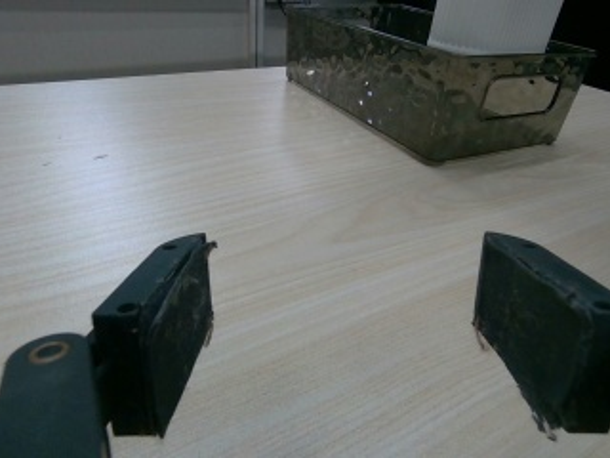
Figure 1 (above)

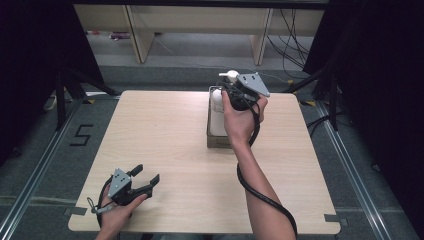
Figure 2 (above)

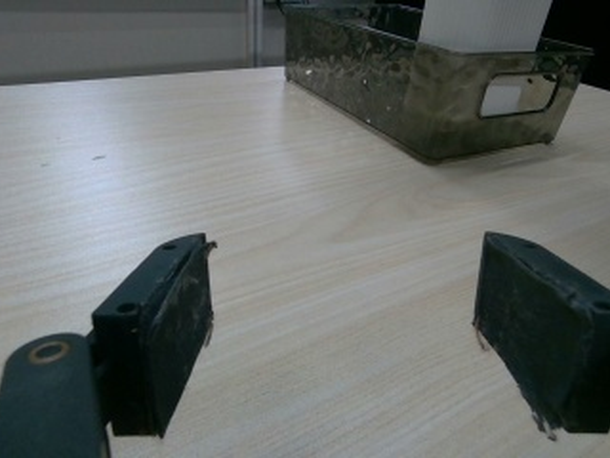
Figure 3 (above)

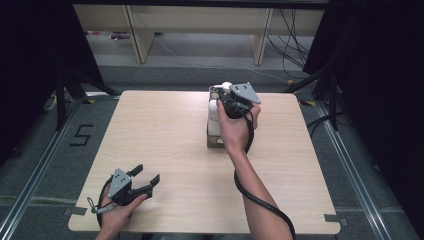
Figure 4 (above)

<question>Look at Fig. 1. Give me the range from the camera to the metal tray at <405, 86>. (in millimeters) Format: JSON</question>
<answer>{"result_mm": 327}</answer>
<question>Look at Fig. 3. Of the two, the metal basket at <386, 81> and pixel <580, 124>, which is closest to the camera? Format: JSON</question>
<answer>{"result": "metal basket at <386, 81>"}</answer>
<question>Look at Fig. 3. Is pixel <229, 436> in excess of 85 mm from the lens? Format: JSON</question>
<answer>{"result": true}</answer>
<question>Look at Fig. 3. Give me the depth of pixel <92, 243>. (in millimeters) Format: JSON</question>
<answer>{"result_mm": 216}</answer>
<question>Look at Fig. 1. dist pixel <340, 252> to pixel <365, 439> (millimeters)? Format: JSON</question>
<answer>{"result_mm": 103}</answer>
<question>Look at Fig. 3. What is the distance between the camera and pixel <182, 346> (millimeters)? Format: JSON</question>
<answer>{"result_mm": 81}</answer>
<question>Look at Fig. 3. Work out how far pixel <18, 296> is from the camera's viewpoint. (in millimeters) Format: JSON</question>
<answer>{"result_mm": 181}</answer>
